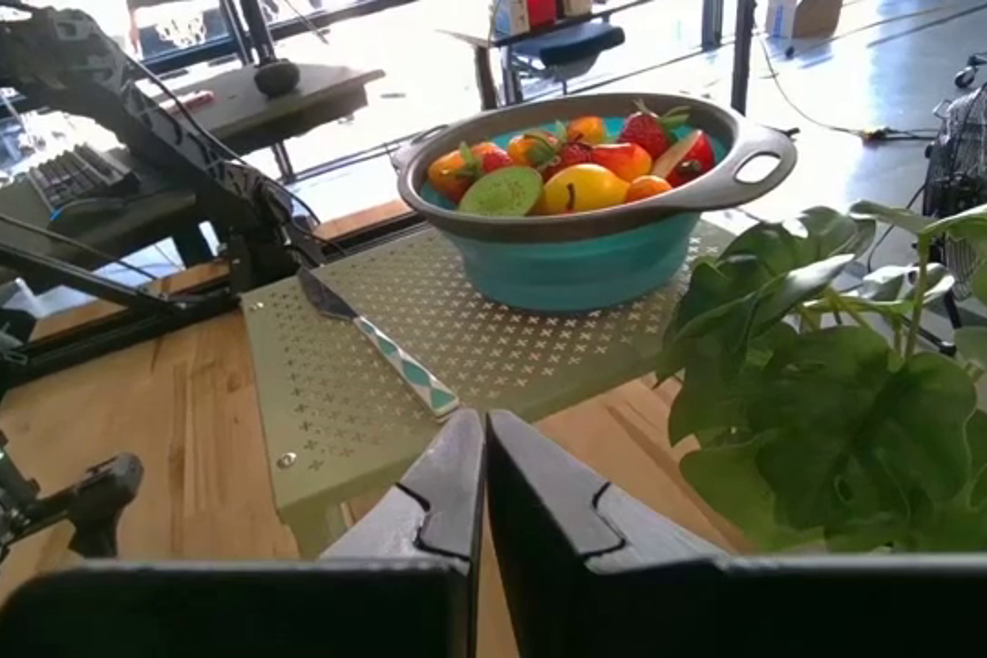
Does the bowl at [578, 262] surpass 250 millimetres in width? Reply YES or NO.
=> NO
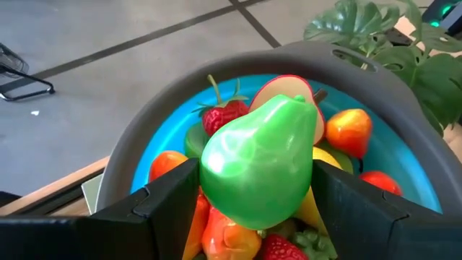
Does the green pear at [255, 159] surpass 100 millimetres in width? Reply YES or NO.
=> NO
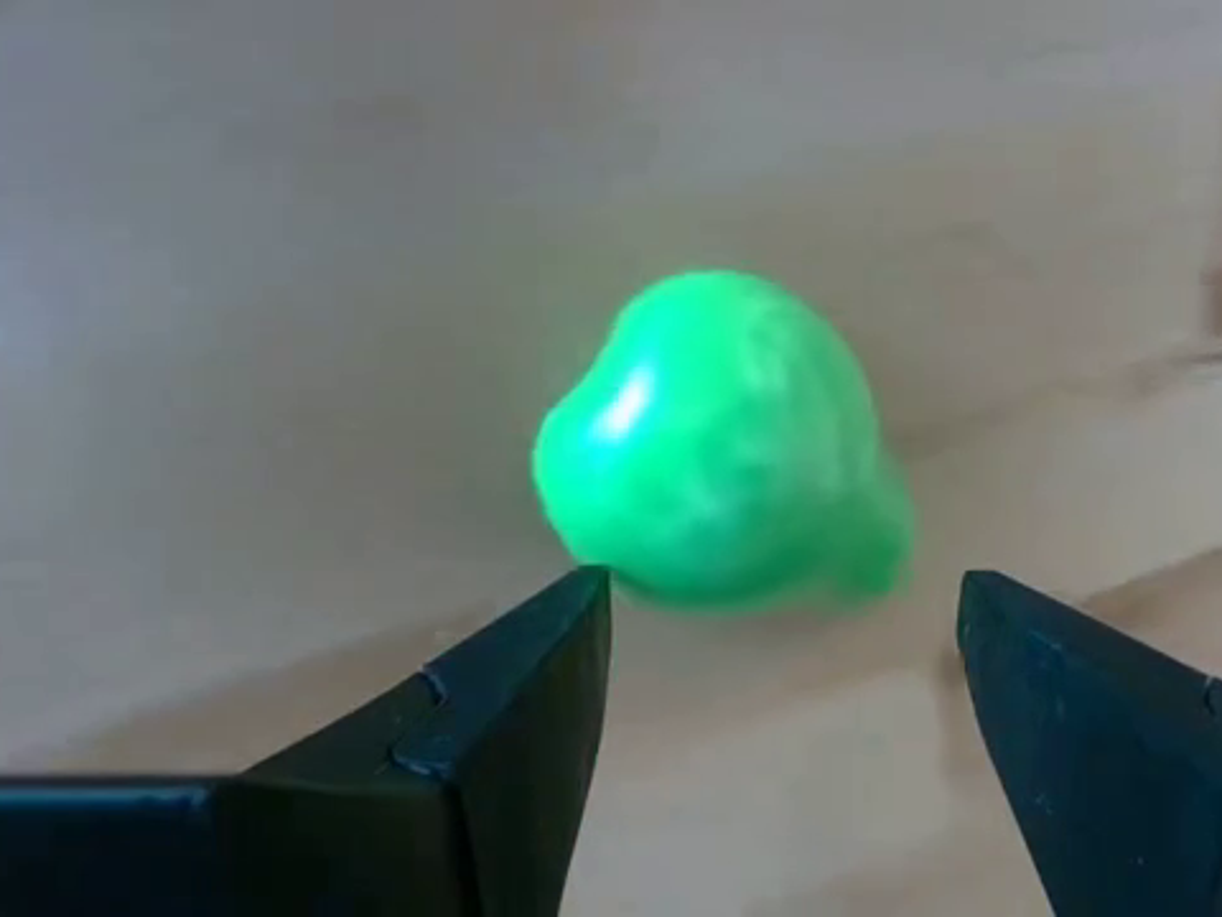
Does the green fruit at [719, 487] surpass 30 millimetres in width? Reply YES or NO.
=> YES
